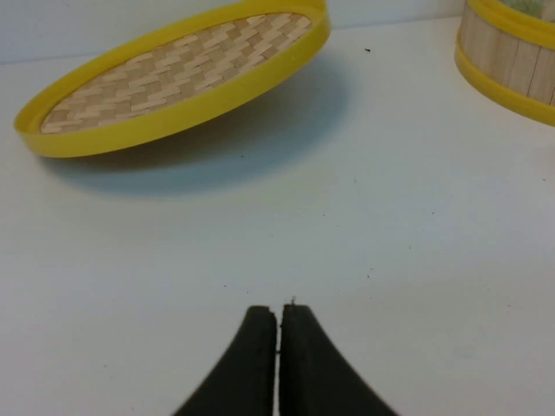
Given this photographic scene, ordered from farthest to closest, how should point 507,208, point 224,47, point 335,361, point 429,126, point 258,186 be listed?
1. point 224,47
2. point 429,126
3. point 258,186
4. point 507,208
5. point 335,361

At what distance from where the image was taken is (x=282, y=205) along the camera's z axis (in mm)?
358

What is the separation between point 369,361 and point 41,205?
0.255 meters

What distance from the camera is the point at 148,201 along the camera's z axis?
14.58 inches

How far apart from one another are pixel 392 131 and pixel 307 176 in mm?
87

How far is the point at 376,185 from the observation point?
0.366 m

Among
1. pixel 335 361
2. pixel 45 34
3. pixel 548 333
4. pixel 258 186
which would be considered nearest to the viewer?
pixel 335 361

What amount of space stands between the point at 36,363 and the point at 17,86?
34.5 cm

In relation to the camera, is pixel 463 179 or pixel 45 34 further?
pixel 45 34

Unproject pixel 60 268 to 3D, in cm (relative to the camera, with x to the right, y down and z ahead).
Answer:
(-13.6, 3.8, 32.5)

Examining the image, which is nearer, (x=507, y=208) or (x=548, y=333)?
(x=548, y=333)

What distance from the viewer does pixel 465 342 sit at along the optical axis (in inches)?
10.54

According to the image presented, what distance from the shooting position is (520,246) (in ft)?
1.036

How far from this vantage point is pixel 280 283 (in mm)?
304

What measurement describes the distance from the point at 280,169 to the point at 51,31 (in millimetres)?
324

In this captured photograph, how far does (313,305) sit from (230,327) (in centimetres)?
4.8

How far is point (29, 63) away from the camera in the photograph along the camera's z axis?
558 millimetres

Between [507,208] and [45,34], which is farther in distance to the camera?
[45,34]

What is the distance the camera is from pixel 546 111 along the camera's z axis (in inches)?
15.98

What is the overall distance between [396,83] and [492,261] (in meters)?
0.220

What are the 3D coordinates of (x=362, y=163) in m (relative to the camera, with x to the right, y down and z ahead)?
(0.063, -0.033, 0.387)

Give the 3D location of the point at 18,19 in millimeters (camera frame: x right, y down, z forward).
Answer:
(-264, -193, 533)

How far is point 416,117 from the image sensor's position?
43.0cm
